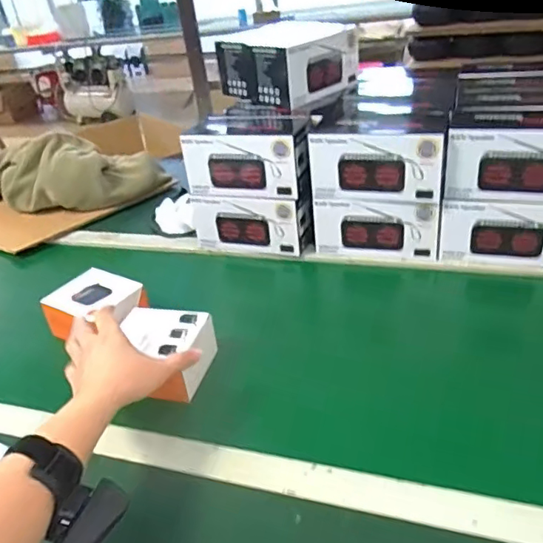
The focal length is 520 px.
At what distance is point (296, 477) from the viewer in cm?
49.9

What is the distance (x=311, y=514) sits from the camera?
0.463m

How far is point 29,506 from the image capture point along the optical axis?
0.371 m

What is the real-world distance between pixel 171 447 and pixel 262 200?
41.3 centimetres

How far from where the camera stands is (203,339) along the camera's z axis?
65.2 cm

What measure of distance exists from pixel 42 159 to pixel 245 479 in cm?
81.7

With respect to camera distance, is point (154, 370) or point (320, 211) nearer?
point (154, 370)

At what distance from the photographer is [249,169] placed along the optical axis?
81.2 cm

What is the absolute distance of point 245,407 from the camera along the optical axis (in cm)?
96.5

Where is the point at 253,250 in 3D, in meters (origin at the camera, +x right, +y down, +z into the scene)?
(-0.031, -0.036, 0.877)

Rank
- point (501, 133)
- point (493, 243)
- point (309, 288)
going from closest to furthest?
point (501, 133) < point (493, 243) < point (309, 288)

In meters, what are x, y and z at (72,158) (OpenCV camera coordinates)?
(-0.387, -0.220, 1.007)

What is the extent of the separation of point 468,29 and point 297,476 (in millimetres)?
1427

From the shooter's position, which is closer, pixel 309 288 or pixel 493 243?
pixel 493 243

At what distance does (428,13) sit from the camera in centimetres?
149.9

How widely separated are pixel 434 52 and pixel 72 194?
1.141 m

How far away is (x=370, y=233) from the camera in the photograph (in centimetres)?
81.0

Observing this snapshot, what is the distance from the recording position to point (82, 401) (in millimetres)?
458

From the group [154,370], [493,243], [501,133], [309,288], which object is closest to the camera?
[154,370]

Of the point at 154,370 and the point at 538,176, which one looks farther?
the point at 538,176

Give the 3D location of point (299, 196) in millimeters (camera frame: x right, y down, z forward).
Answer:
(44, -117, 808)

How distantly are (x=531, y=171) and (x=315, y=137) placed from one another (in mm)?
295

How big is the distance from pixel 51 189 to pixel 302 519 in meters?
0.819
